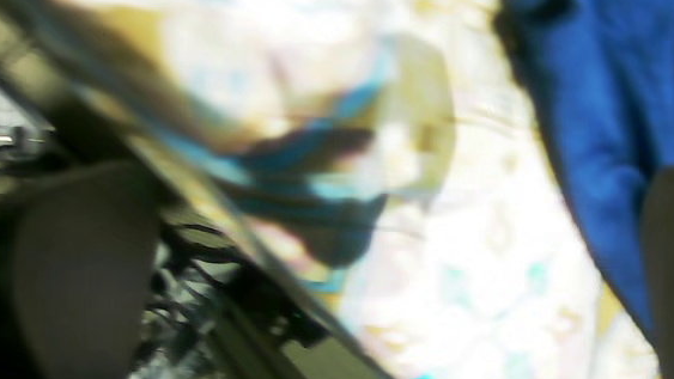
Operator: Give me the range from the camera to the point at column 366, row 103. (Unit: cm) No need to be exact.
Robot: 17 cm.
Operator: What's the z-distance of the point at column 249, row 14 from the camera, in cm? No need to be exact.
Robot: 15 cm.
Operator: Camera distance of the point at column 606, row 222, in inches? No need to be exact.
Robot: 8 in.
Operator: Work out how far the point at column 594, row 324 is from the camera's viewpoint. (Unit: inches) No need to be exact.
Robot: 8 in.
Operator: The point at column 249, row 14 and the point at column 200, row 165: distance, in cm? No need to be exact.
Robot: 4 cm.
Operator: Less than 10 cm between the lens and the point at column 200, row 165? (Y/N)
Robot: N.
